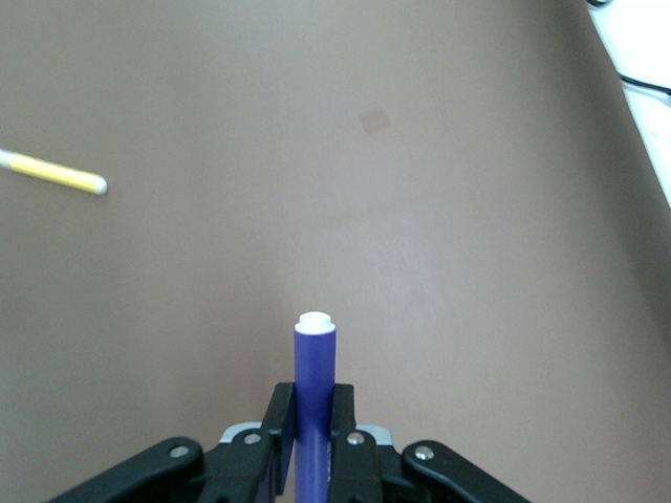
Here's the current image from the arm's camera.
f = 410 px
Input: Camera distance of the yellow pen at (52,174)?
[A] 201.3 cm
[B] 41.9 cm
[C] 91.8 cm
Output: B
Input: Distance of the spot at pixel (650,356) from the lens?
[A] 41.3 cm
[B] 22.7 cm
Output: A
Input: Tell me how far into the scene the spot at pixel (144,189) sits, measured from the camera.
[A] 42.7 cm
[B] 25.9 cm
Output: A
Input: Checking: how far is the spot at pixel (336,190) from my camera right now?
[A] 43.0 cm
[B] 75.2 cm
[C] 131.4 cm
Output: A
